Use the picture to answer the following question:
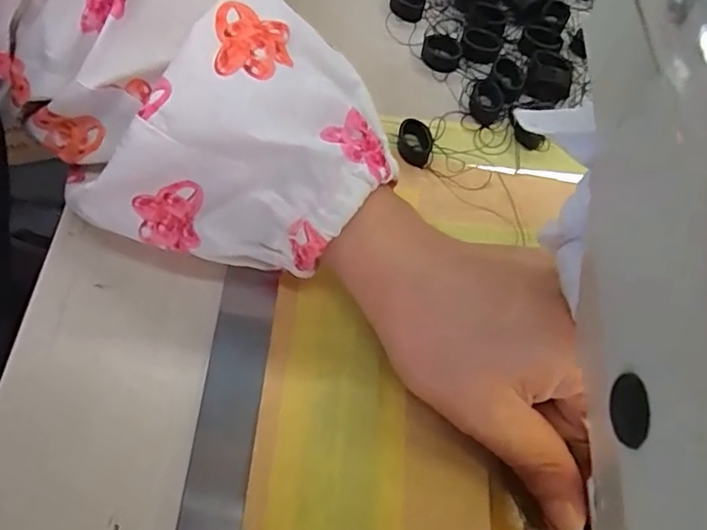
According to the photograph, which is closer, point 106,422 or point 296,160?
point 296,160

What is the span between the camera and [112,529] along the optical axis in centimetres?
20.9

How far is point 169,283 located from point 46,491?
8.6 cm

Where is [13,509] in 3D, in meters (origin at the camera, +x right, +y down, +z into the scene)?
(-0.118, 0.084, 0.209)

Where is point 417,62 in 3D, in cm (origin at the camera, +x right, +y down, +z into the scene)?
(3.3, -10.4, 29.5)

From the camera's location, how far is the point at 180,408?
218mm

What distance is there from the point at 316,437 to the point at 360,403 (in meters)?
0.020

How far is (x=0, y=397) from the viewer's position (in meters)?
0.220

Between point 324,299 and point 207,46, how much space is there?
0.107 m

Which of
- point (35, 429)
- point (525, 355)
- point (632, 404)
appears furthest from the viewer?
point (35, 429)

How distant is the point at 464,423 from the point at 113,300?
5.72 inches

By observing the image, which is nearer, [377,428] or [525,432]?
[525,432]

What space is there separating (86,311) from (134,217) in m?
0.049

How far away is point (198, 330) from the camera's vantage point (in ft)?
0.772

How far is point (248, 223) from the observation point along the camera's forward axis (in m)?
0.203

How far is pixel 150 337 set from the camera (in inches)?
9.20

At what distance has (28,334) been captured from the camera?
0.228 meters

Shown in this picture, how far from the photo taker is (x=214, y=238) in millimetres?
207

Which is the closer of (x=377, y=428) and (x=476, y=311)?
(x=476, y=311)

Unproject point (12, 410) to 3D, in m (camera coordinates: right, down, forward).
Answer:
(-0.126, 0.053, 0.218)

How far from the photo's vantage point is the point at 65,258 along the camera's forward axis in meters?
0.242

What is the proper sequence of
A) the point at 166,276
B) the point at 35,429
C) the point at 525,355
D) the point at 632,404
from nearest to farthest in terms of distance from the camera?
1. the point at 632,404
2. the point at 525,355
3. the point at 35,429
4. the point at 166,276
